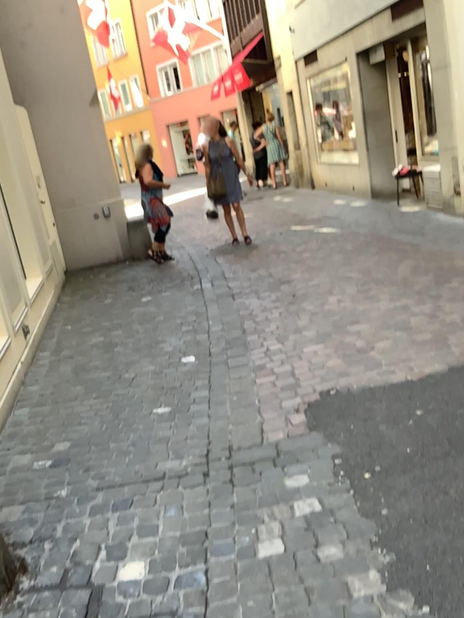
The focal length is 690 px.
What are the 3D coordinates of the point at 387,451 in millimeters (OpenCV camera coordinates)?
(638, 584, 2798)

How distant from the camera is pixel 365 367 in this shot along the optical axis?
3774 millimetres

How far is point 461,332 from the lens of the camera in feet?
13.2

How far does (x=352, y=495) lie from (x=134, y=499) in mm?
886

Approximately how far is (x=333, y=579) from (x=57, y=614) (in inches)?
34.3

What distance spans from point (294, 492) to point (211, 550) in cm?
44

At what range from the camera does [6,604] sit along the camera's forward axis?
2.20 m

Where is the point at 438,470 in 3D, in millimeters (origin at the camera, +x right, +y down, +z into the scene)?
(778, 608, 2564)

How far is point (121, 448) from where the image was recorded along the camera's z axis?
3.30m

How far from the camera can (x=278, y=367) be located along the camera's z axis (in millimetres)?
4056

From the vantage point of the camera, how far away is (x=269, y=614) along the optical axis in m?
1.98

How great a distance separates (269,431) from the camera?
10.6ft

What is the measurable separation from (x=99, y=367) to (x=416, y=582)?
3050mm

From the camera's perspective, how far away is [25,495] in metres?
2.94

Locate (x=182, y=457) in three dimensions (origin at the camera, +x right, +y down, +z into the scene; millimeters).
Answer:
(-224, 677, 3097)

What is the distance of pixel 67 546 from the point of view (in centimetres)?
249
